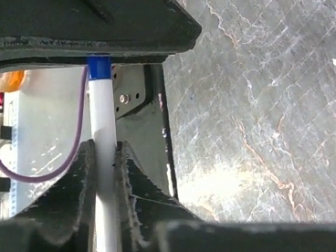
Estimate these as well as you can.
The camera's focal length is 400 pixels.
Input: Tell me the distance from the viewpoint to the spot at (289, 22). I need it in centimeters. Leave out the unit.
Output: 27.2
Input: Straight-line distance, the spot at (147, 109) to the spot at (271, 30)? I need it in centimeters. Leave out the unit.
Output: 15.4
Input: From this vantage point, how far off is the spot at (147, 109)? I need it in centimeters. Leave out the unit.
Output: 39.5
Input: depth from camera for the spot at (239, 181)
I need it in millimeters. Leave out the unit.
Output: 294
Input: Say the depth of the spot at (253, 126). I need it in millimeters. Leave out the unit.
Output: 288
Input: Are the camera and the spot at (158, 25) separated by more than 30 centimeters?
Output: nope
